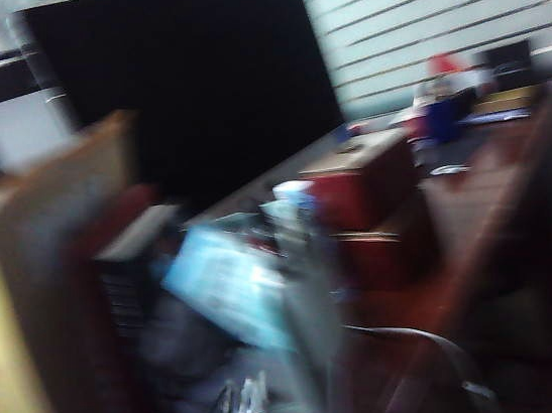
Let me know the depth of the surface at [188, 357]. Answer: approximately 379mm
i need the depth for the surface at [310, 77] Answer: approximately 1039mm
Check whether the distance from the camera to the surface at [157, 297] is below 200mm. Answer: no
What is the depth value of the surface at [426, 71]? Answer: approximately 1403mm
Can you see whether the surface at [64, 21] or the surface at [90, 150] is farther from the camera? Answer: the surface at [64, 21]
